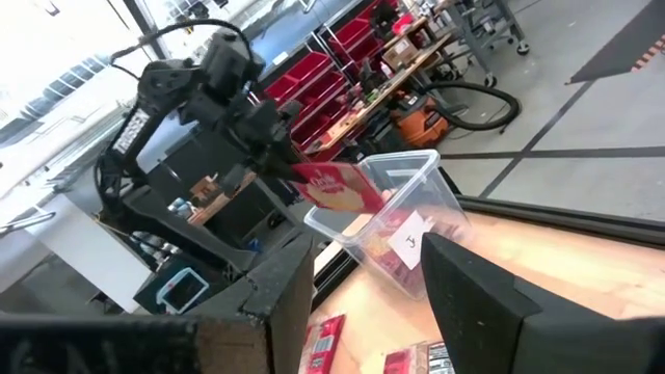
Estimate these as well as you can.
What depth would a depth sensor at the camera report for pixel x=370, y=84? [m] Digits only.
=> 3.53
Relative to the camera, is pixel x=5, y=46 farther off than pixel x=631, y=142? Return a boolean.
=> True
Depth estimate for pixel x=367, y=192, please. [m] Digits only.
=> 0.47
